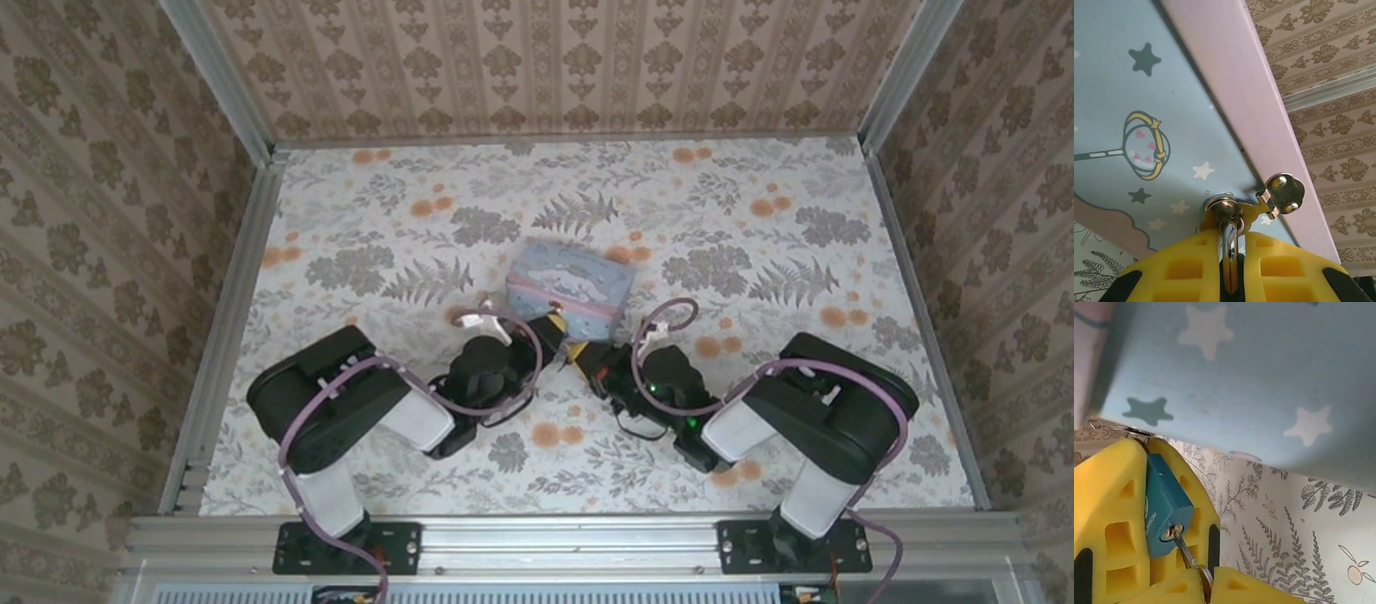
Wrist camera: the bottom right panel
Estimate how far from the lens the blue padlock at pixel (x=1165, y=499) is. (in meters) It's roughly 0.102 m from the lens.
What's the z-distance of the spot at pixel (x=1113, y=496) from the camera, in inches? 3.9 in, roughly.
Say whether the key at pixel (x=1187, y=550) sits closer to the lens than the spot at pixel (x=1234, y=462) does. Yep.
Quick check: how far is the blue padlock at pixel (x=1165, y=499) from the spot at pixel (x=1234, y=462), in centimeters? ~16.5 cm
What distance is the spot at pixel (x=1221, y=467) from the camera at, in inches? The depth is 11.7 in.
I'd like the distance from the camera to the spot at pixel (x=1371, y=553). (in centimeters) Close to 13.6 cm.
